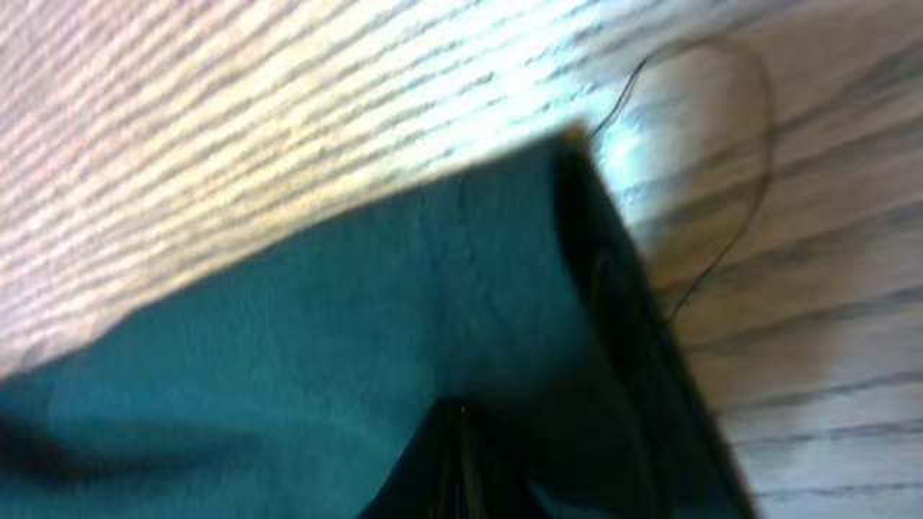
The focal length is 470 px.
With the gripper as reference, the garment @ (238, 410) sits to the left.
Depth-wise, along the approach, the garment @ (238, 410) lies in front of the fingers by 1.8 cm.
